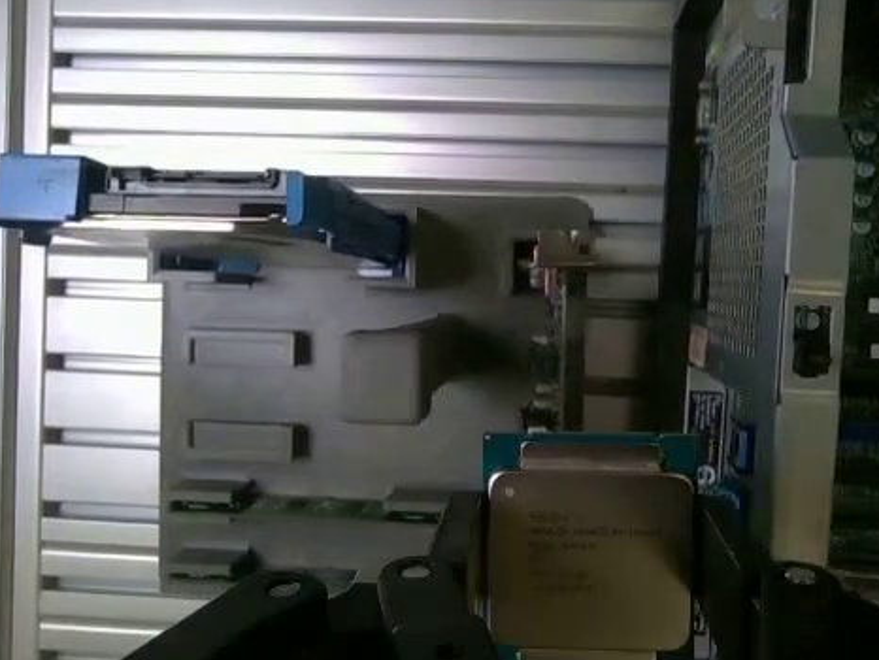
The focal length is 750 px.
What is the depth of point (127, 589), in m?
0.393
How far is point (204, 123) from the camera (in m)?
0.386
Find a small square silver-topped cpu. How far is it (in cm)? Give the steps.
Location: (589, 551)
Opposite edges: (588, 648), (591, 469)
Size in the image = √((591 - 588)² + (648 - 469)²) = 179 px
True size ≈ 3.3 cm
Depth = focal length · true size / size in the image = 750 · 3.3 / 179 = 13.8 cm
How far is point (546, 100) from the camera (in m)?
0.375
